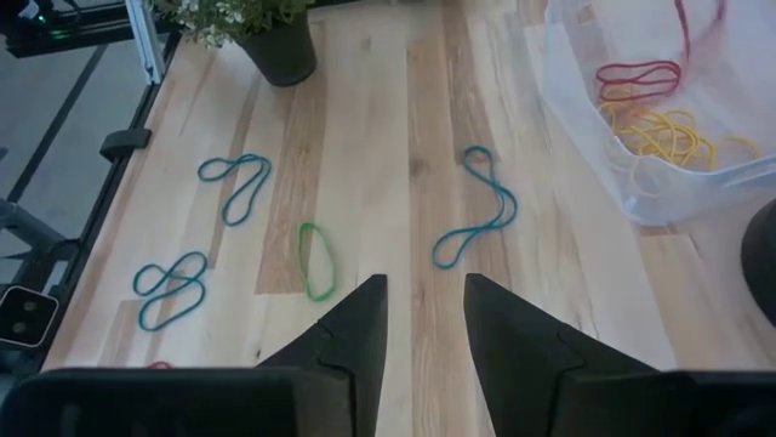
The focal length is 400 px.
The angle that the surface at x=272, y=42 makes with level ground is 78°.
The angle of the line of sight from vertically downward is 31°.
